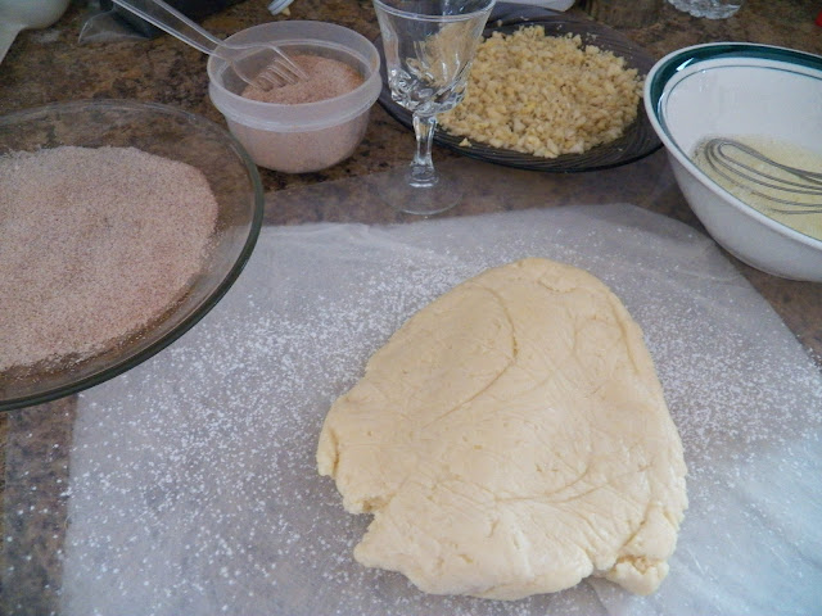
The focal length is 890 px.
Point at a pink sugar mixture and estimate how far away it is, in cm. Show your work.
Position in the image: (314, 85)
Endpoints: (244, 96), (357, 72)
Apparent size = sqrt((357 - 244)^2 + (96 - 72)^2) = 116 px
Physical size ≈ 8.2 cm
Depth = focal length * physical size / apparent size = 890 * 8.2 / 116 = 62.9 cm
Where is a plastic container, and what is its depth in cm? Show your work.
Position in the image: (305, 119)
Endpoints: (234, 135), (379, 58)
Apparent size = sqrt((379 - 234)^2 + (135 - 58)^2) = 164 px
Physical size ≈ 11.3 cm
Depth = focal length * physical size / apparent size = 890 * 11.3 / 164 = 61.3 cm
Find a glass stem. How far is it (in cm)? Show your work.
Position in the image: (423, 153)
Endpoints: (421, 188), (425, 116)
Apparent size = sqrt((425 - 421)^2 + (188 - 116)^2) = 72 px
Physical size ≈ 5.2 cm
Depth = focal length * physical size / apparent size = 890 * 5.2 / 72 = 64.3 cm
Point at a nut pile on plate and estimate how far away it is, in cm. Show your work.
Position in the image: (545, 95)
Endpoints: (439, 118), (640, 90)
Apparent size = sqrt((640 - 439)^2 + (118 - 90)^2) = 203 px
Physical size ≈ 14.9 cm
Depth = focal length * physical size / apparent size = 890 * 14.9 / 203 = 65.3 cm
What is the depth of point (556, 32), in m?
0.73
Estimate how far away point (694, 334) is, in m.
0.56
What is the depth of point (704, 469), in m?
0.50
